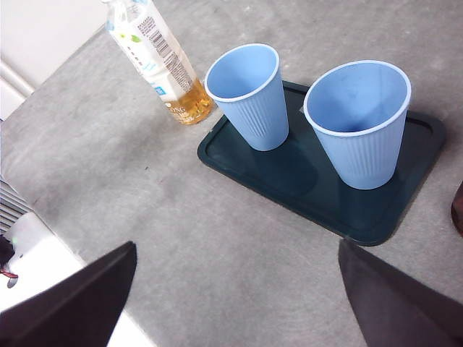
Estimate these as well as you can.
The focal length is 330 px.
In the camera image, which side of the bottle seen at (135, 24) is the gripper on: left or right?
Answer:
right
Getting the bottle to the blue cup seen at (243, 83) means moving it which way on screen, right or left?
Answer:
right
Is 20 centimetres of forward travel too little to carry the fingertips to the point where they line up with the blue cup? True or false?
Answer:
true
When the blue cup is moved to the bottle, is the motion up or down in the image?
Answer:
up
